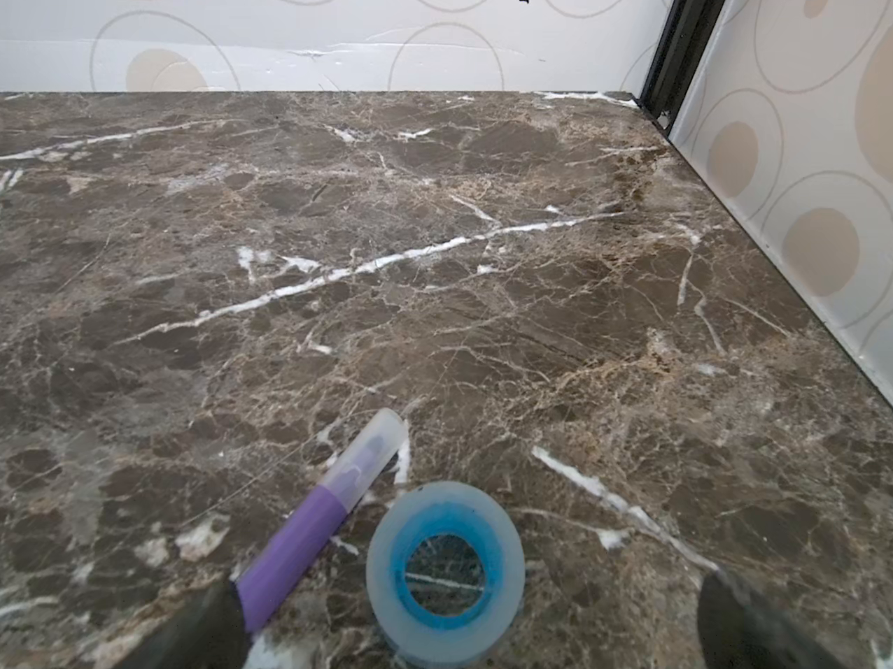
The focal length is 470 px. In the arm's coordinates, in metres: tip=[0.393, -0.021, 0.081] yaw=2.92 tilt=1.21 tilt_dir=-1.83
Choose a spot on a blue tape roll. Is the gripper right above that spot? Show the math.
Blue tape roll: at (440, 643)
Spot straight below the gripper: (458, 657)
Offset right in the picture ≈ -0.006 m
Offset up in the picture ≈ 0.003 m
Picture right, in the arm's axes = (cos(yaw), sin(yaw)) = (cos(2.92), sin(2.92)) = (-0.976, 0.220)
Picture up, in the arm's axes = (-sin(yaw), cos(yaw)) = (-0.220, -0.976)
Move = offset right · picture right + offset up · picture up = -0.006 · (-0.976, 0.220) + 0.003 · (-0.220, -0.976) = (0.005, -0.004) m
Target = tip + move = (0.393, -0.021) + (0.005, -0.004) = (0.398, -0.025) m
Distance to move = √(0.005² + (-0.004)²) = 0.006 m
Lined up (within 0.02 m)? 0.006 < 0.02, so yes
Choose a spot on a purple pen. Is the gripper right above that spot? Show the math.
Purple pen: at (267, 582)
Spot straight below the gripper: (458, 657)
Offset right in the picture ≈ -0.059 m
Offset up in the picture ≈ 0.017 m
Picture right, in the arm's axes = (cos(yaw), sin(yaw)) = (cos(2.92), sin(2.92)) = (-0.976, 0.220)
Picture up, in the arm's axes = (-sin(yaw), cos(yaw)) = (-0.220, -0.976)
Move = offset right · picture right + offset up · picture up = -0.059 · (-0.976, 0.220) + 0.017 · (-0.220, -0.976) = (0.054, -0.030) m
Target = tip + move = (0.393, -0.021) + (0.054, -0.030) = (0.447, -0.051) m
Distance to move = √(0.054² + (-0.030)²) = 0.062 m
Lined up (within 0.02 m)? 0.062 ≥ 0.02, so no
